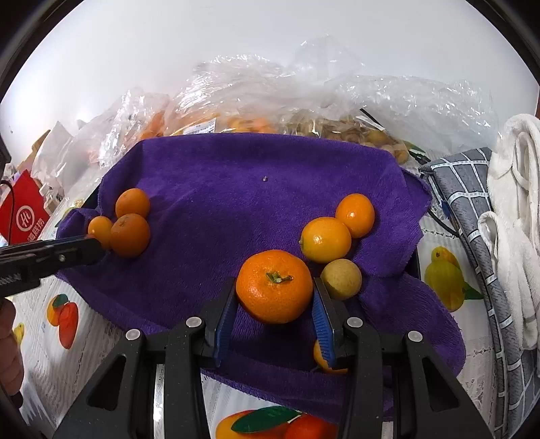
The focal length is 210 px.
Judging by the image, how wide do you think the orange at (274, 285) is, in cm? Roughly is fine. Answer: ~4 centimeters.
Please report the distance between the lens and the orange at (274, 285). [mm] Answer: ~97 millimeters.
